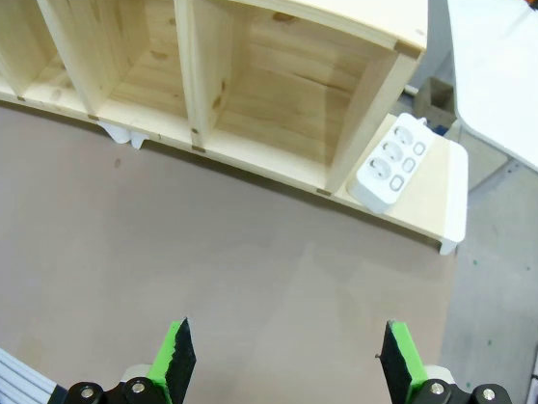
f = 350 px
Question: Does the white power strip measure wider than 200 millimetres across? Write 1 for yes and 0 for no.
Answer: 0

